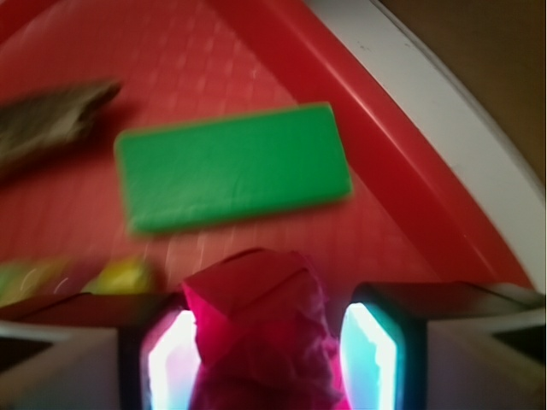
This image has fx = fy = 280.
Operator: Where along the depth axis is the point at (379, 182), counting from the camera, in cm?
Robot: 10.1 cm
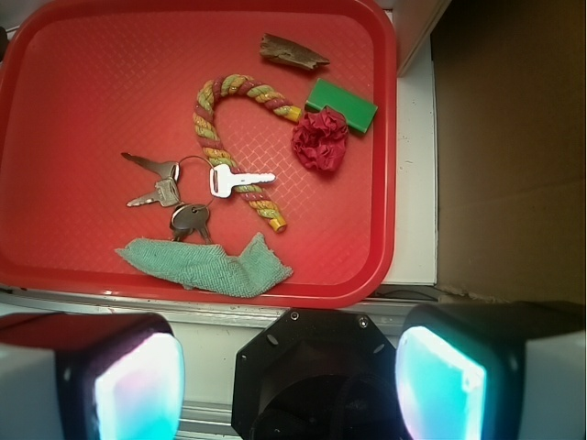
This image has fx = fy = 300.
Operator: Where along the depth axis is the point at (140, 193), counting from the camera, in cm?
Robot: 28.1 cm
